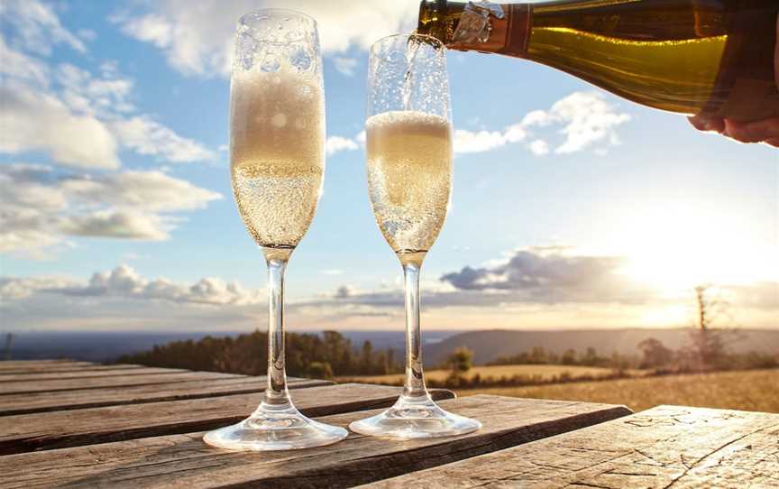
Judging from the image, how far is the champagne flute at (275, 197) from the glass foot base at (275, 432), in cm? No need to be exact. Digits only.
12

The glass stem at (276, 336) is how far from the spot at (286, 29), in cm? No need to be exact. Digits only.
16

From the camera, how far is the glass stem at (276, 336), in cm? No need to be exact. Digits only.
51

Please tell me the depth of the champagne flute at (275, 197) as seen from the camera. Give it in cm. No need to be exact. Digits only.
53

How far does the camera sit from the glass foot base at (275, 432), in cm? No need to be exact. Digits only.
48

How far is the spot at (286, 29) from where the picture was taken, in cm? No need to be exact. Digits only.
53

